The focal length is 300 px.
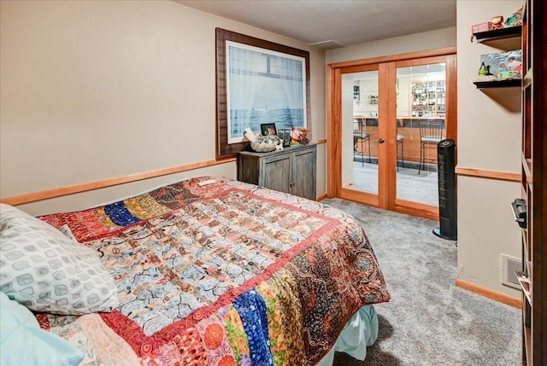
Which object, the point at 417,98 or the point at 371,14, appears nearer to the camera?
the point at 371,14

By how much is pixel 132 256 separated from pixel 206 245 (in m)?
0.37

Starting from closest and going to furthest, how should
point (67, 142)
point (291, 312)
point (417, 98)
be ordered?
point (291, 312) → point (67, 142) → point (417, 98)

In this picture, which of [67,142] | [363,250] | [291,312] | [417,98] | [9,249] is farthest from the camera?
[417,98]

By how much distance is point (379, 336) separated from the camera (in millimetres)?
1991

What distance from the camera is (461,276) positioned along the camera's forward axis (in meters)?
2.51

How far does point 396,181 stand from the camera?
4.38 metres

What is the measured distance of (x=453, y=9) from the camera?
3.02 metres

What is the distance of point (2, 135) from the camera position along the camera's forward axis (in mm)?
1899

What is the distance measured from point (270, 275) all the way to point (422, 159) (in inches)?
143

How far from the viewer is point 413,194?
167 inches

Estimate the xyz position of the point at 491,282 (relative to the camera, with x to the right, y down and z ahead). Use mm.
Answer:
(1707, 785, 2369)

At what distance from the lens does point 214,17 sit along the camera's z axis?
307 cm

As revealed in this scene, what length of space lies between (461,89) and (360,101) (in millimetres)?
2423

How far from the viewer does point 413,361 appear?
1.77 meters

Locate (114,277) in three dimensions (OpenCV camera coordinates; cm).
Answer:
(-70, 42, 133)

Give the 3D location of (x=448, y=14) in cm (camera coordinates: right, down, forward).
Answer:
(184, -177, 317)

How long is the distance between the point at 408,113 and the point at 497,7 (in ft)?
6.88

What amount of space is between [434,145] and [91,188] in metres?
4.02

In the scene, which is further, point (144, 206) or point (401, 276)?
point (401, 276)

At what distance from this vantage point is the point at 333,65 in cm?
469

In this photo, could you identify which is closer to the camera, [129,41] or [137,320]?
[137,320]

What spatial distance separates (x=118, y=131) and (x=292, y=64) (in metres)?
2.52
